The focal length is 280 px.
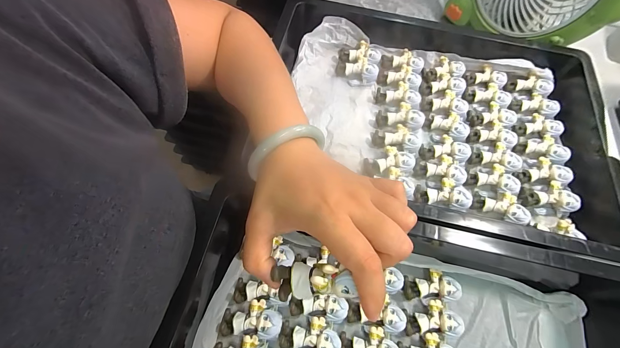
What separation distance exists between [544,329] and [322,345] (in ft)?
0.855

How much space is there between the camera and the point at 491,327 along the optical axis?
12.75 inches

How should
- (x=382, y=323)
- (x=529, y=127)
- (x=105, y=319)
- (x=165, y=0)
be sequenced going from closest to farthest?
(x=105, y=319)
(x=165, y=0)
(x=382, y=323)
(x=529, y=127)

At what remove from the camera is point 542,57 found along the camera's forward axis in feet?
1.346

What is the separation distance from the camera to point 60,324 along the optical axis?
0.164m

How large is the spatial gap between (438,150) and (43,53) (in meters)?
0.388

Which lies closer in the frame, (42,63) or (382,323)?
(42,63)

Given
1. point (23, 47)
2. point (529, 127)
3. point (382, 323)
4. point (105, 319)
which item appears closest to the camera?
point (23, 47)

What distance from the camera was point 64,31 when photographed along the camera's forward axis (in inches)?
6.43

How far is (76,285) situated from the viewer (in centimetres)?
16.7

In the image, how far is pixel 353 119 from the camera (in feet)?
1.303

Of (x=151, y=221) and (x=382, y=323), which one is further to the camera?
(x=382, y=323)

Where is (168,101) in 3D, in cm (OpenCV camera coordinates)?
(-12.2, -6.3, 24.3)

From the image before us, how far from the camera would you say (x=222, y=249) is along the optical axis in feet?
1.126

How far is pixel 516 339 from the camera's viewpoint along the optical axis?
0.316 metres

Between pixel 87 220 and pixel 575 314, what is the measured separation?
0.475 m

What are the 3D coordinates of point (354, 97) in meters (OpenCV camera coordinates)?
(0.066, -0.114, 0.419)

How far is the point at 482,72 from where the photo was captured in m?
0.437

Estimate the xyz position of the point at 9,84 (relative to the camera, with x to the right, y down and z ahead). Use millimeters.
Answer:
(-153, -46, 144)

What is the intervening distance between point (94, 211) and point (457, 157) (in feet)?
1.253

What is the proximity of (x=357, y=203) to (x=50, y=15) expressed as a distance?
20.5cm

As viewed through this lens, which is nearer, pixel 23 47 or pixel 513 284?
pixel 23 47

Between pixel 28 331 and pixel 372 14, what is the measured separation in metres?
0.486
